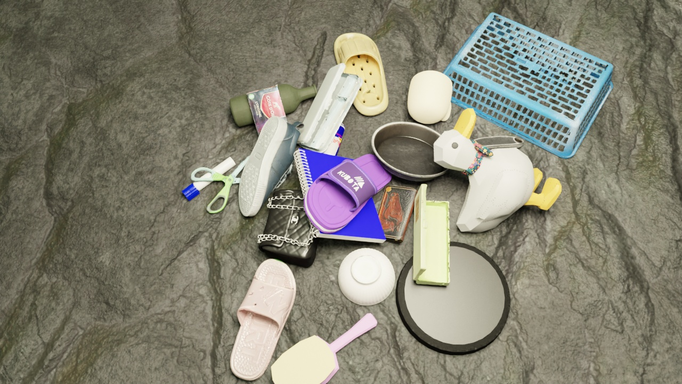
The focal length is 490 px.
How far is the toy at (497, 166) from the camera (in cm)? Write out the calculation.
Edge pixels: (459, 116), (551, 206)
True span across the line of sight ≈ 26.2 cm
Span in pixels = √((551 − 459)² + (206 − 116)²) = 129 px
Depth = focal length × true span / span in pixels = 490 × 26.2 / 129 = 99.5 cm
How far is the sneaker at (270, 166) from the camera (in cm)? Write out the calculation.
Edge pixels: (287, 121), (241, 214)
True span across the line of sight ≈ 22.9 cm
Span in pixels = √((287 − 241)² + (214 − 121)²) = 104 px
Depth = focal length × true span / span in pixels = 490 × 22.9 / 104 = 107.9 cm
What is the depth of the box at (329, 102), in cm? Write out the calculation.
Edge pixels: (344, 63), (303, 147)
True span across the line of sight ≈ 21.7 cm
Span in pixels = √((344 − 303)² + (147 − 63)²) = 93 px
Depth = focal length × true span / span in pixels = 490 × 21.7 / 93 = 114.3 cm
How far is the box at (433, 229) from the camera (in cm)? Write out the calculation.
Edge pixels: (426, 184), (423, 284)
True span across the line of sight ≈ 19.9 cm
Span in pixels = √((426 − 423)² + (284 − 184)²) = 100 px
Depth = focal length × true span / span in pixels = 490 × 19.9 / 100 = 97.5 cm
